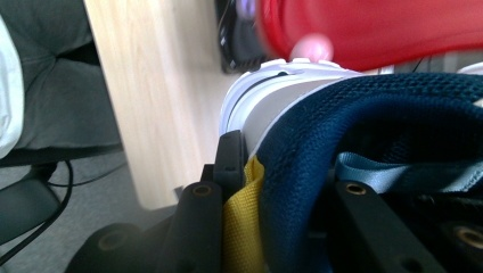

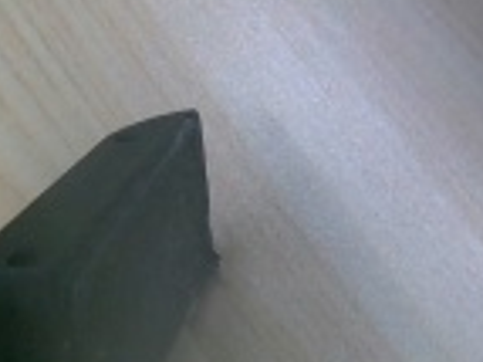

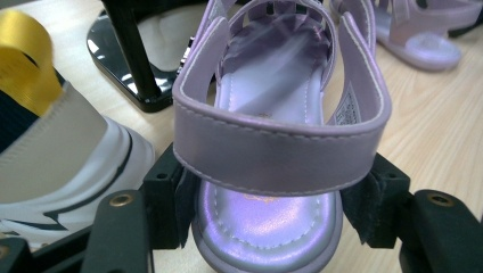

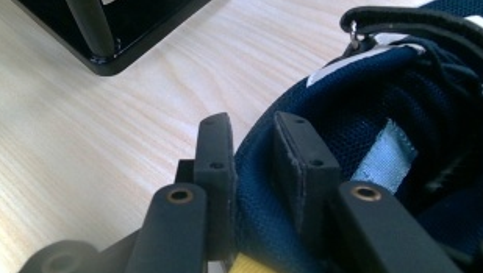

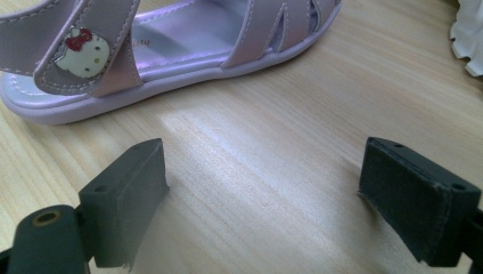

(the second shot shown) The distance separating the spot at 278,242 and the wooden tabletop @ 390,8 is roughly 0.043 m.
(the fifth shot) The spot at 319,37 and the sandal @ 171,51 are 0.079 m apart.
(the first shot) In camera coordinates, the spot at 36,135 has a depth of 0.539 m.
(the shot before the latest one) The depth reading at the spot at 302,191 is 0.078 m.
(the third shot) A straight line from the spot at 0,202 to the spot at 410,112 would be 0.288 m long.
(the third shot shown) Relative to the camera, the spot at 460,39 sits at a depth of 0.305 m.
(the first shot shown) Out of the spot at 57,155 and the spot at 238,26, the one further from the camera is the spot at 57,155.
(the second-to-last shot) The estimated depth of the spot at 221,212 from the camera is 0.078 m.
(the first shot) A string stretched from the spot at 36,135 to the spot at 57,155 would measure 0.090 m.
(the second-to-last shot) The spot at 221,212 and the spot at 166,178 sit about 0.105 m from each other.
